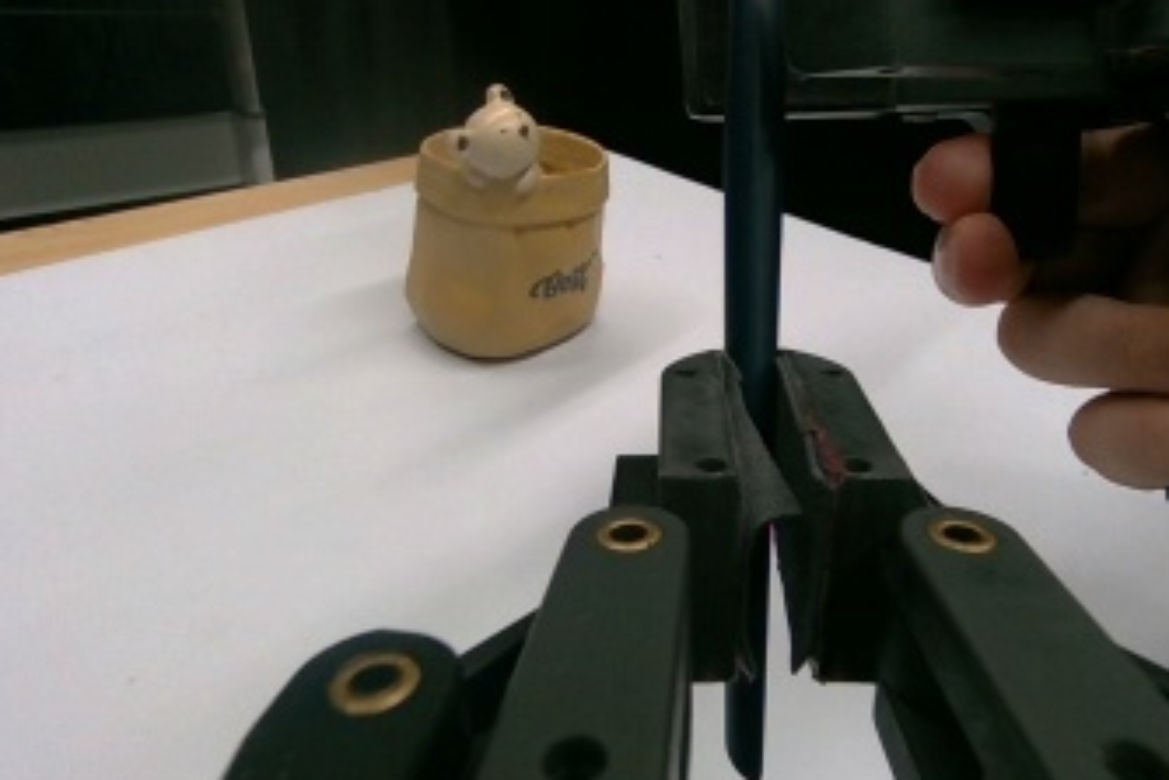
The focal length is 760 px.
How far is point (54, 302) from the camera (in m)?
0.32
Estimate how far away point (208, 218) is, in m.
0.46
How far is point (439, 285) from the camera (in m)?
0.30
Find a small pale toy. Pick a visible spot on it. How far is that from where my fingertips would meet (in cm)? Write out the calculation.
Where the fingertips would meet: at (741, 432), depth ≈ 11.4 cm
Small pale toy: at (498, 141), depth ≈ 26.1 cm
Ahead = object depth − fingertip depth = 26.1 − 11.4 = 14.7 cm
Right of the fingertips ≈ -7.1 cm
Down from the fingertips ≈ -9.0 cm
Total distance = √(ahead² + right² + down²) = √(14.7² + (-7.1)² + (-9.0)²) = 18.6 cm
